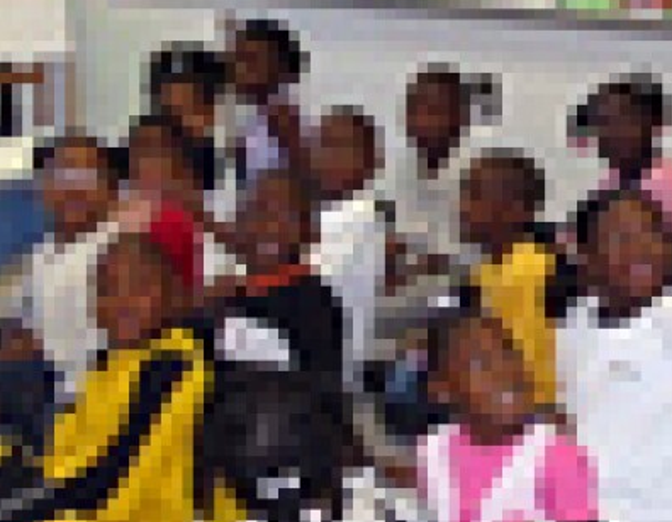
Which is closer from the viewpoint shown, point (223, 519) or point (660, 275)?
point (223, 519)

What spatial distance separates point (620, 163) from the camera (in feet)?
14.5

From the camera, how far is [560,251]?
12.7 ft

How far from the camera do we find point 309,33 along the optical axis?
6.40 m

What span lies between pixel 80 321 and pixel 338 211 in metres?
0.74

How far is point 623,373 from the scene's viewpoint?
3277 millimetres

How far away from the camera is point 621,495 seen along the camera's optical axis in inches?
130

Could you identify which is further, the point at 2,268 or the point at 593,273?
the point at 2,268

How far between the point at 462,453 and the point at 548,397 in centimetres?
68

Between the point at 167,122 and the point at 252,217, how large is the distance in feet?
1.76

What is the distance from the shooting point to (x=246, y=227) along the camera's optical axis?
158 inches

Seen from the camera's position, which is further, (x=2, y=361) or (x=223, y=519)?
(x=2, y=361)

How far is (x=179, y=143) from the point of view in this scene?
170 inches

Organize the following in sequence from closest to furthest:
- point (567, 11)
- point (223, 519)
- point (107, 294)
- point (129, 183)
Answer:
point (223, 519) → point (107, 294) → point (129, 183) → point (567, 11)

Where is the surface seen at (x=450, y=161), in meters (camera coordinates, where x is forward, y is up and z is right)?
(4.73, 0.23, 0.27)

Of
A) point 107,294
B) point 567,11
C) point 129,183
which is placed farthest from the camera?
point 567,11

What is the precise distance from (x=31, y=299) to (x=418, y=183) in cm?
114

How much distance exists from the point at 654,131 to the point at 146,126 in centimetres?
113

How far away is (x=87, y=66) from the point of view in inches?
275

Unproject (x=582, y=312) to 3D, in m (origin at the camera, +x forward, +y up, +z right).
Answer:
(3.49, -0.09, 0.43)

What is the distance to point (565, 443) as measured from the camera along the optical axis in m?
2.84

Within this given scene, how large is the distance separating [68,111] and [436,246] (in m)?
2.73

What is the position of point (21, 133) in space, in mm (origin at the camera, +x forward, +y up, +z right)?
(6571, 422, -1037)
